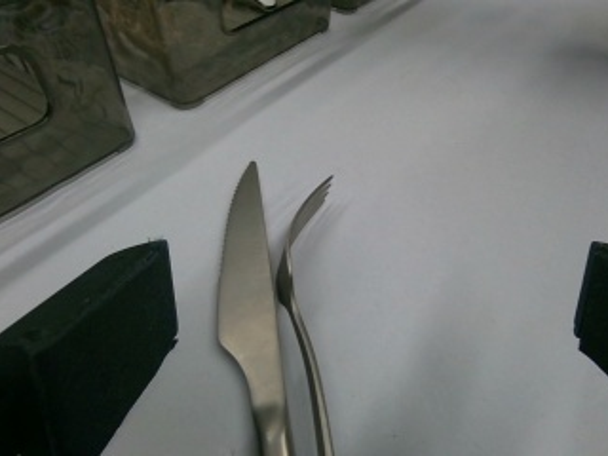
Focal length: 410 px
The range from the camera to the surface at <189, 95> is 234 mm.
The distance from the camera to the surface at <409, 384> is 140 mm.
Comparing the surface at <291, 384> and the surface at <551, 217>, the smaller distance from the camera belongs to the surface at <291, 384>.
